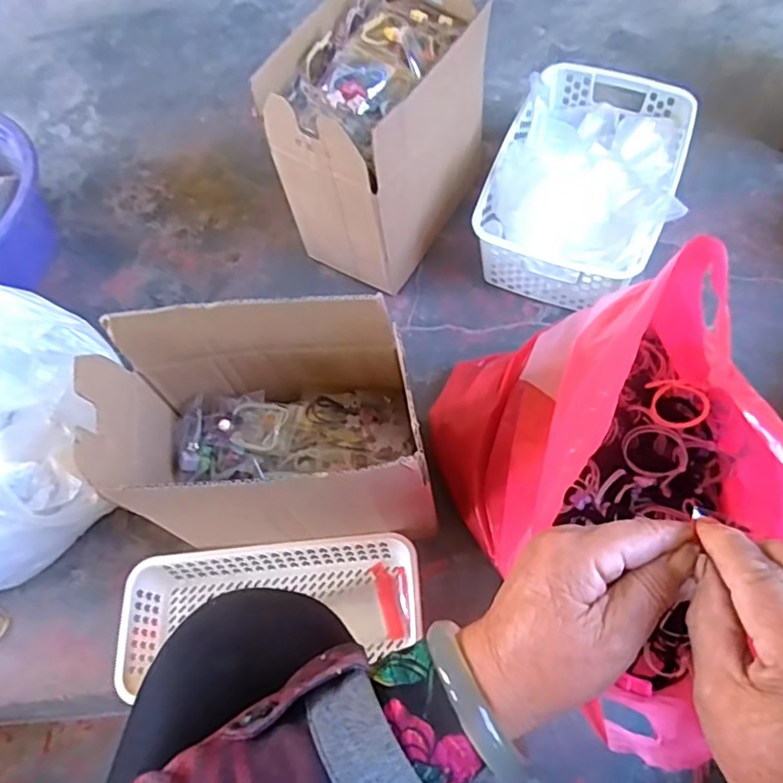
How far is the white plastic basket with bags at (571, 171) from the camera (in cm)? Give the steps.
Edge pixels: (625, 73), (548, 304)
True span ≈ 28.8 cm
Apparent span = √((625 - 548)² + (304 - 73)²) = 243 px
Focal length ≈ 630 px
Depth = focal length · true span / apparent span = 630 · 28.8 / 243 = 74.7 cm
